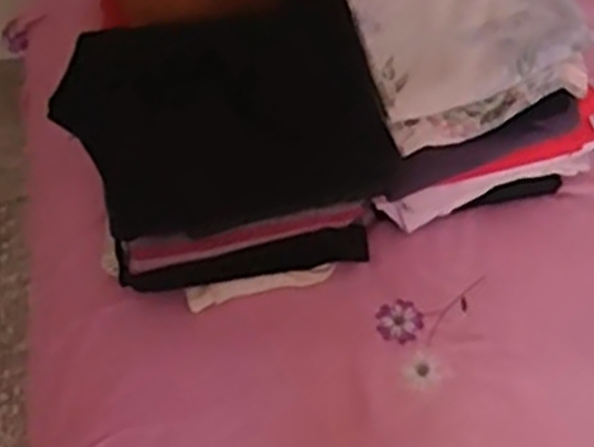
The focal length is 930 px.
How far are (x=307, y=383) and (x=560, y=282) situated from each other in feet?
0.908

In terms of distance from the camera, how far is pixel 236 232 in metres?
0.833

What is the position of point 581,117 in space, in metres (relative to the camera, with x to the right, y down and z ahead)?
(0.273, -0.100, 0.866)

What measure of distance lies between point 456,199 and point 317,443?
0.275 meters

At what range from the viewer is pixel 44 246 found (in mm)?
1020

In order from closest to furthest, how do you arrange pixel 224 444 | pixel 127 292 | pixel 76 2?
pixel 224 444, pixel 127 292, pixel 76 2

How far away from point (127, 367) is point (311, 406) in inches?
6.67

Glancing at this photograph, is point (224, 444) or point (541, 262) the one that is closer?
point (224, 444)

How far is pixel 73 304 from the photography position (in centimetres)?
93.5

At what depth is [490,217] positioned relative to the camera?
38.08 inches

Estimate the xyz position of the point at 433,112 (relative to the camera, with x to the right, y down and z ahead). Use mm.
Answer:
(124, -101, 835)

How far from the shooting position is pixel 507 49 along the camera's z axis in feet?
2.685

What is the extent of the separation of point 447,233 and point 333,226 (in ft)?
0.486

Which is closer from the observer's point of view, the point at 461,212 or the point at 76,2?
the point at 461,212

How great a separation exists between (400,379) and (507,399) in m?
0.101

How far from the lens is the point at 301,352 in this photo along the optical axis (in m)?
0.865

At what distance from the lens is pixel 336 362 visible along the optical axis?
86.6 cm

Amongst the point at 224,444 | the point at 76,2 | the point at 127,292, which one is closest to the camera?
the point at 224,444

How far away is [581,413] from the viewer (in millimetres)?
850

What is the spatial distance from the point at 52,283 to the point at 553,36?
553 mm

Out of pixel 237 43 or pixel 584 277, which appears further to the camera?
pixel 584 277

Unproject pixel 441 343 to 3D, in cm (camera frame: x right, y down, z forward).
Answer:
(13.9, 11.5, 89.3)

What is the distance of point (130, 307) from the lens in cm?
90.4
